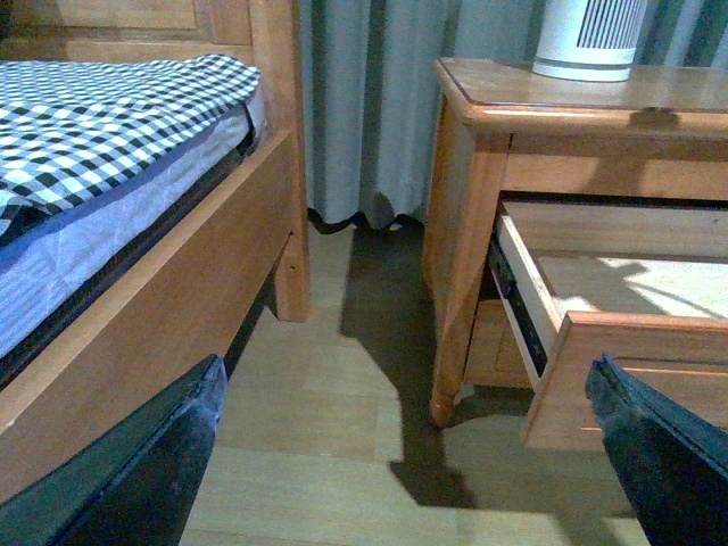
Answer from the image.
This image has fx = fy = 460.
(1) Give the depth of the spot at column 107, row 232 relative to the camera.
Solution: 30.7 cm
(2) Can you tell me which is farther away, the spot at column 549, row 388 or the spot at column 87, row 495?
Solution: the spot at column 549, row 388
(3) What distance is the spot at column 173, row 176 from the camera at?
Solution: 40.1 cm
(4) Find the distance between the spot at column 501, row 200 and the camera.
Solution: 50.4 cm
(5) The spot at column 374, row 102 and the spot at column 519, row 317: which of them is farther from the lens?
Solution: the spot at column 374, row 102
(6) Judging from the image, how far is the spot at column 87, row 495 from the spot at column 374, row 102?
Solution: 107.6 cm
